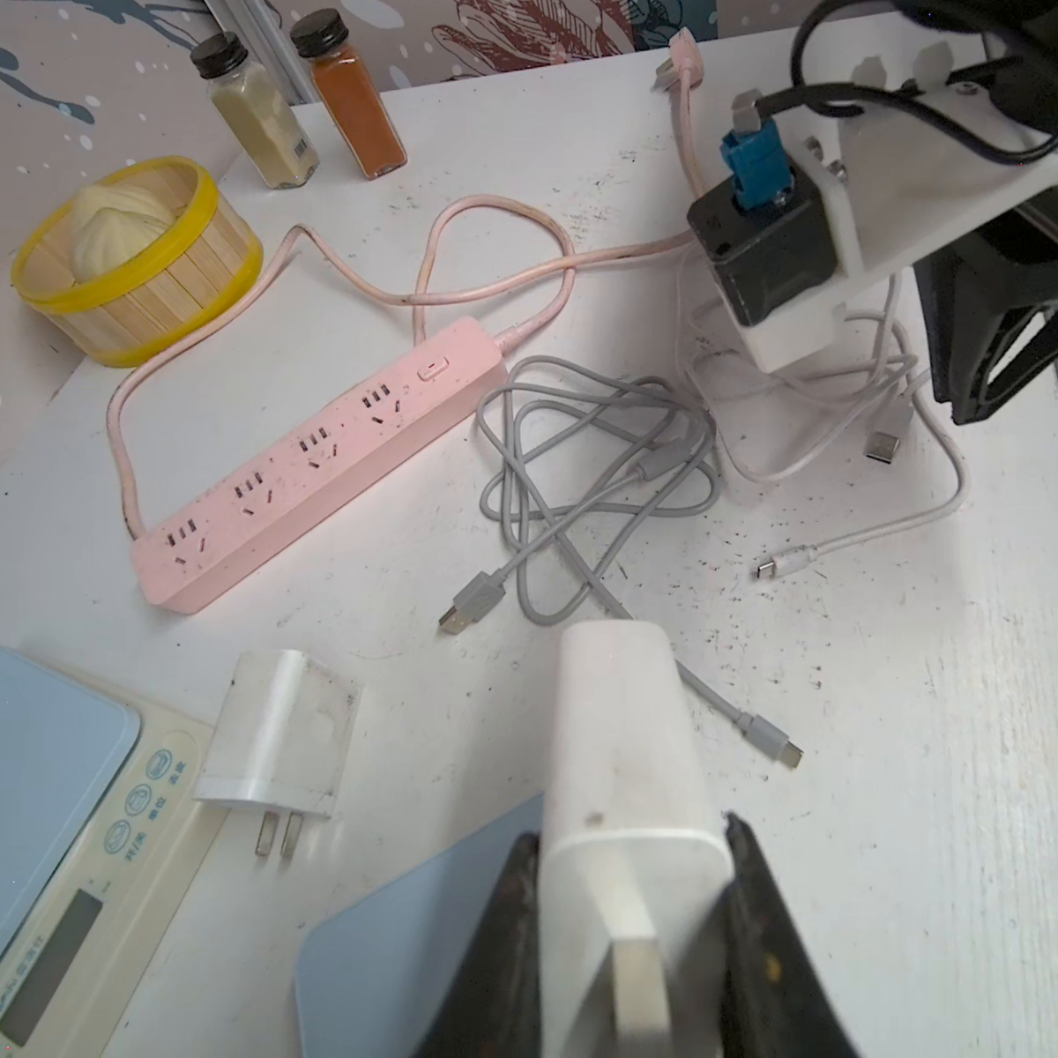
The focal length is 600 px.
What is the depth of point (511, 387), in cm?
36.2
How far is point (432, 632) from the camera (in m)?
0.30
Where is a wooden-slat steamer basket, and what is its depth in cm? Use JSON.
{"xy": [123, 314], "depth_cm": 44.2}
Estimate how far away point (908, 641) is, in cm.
25.3
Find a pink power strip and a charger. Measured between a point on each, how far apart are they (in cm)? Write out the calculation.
Pink power strip: at (235, 526), depth: about 32.9 cm
Charger: at (288, 711), depth: about 24.4 cm
Gap in the image plane: about 10.3 cm
Depth gap = 32.9 - 24.4 = 8.5 cm
Straight-line distance = sqrt(gap in the image plane^2 + depth gap^2) = sqrt(10.3^2 + 8.5^2) = 13.4 cm
